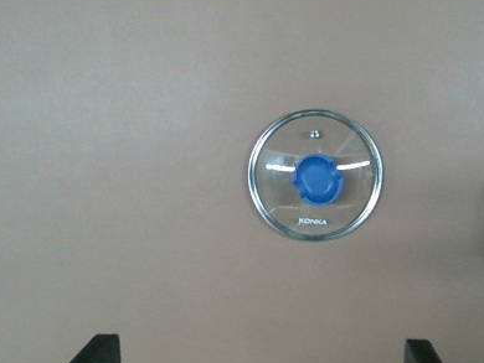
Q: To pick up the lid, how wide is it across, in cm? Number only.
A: 17.3
